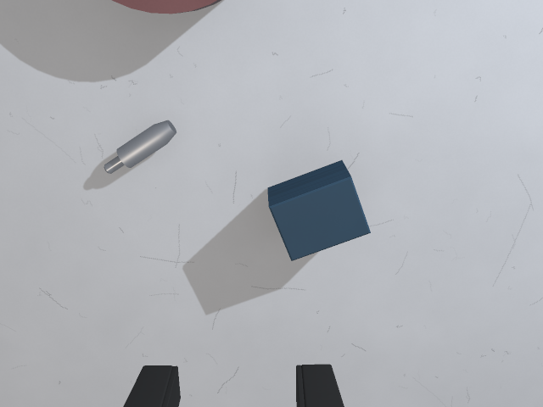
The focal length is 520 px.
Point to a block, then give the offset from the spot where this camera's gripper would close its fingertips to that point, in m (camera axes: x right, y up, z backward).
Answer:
[317,210], offset (0.031, 0.045, -0.104)

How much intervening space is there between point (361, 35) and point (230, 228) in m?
0.117

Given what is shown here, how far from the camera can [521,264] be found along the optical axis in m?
0.291

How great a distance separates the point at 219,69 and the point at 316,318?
14.9cm

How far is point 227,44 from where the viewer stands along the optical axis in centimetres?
24.5

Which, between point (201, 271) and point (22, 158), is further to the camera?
point (201, 271)

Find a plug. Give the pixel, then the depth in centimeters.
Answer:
[142, 146], 25.0 centimeters

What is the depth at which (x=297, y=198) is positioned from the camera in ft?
0.796

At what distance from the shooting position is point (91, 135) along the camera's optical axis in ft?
0.848

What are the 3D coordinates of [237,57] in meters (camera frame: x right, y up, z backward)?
(-0.016, 0.069, -0.247)

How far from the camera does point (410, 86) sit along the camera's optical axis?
0.254 m

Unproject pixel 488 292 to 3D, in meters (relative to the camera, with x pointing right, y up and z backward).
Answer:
(0.123, -0.051, -0.297)

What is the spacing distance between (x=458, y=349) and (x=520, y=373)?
4.4 centimetres

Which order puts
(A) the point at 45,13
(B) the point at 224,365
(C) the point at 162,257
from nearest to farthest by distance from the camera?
(A) the point at 45,13
(C) the point at 162,257
(B) the point at 224,365

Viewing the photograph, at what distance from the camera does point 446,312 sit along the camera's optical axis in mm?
301

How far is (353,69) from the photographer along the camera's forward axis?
9.87 inches

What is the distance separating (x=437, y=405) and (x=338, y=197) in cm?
16.9

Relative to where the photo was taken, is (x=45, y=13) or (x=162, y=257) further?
(x=162, y=257)

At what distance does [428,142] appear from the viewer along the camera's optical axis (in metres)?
0.265
